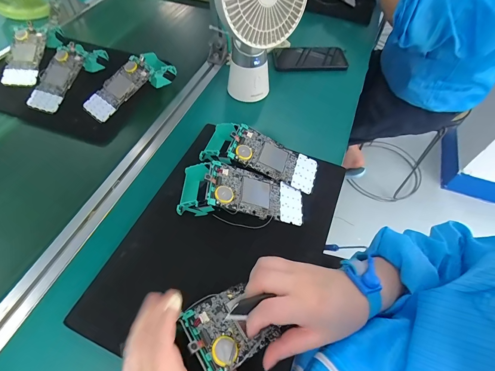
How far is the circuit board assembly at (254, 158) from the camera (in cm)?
42.2
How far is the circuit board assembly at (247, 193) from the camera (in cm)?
38.3
